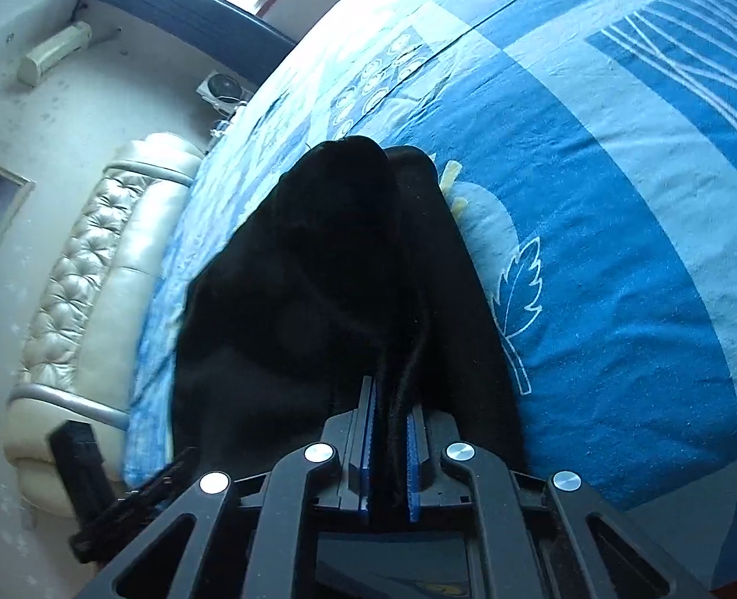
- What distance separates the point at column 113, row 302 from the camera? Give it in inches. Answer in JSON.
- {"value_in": 44.1}
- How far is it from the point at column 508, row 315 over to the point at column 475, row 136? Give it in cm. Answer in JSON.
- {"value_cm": 9.6}
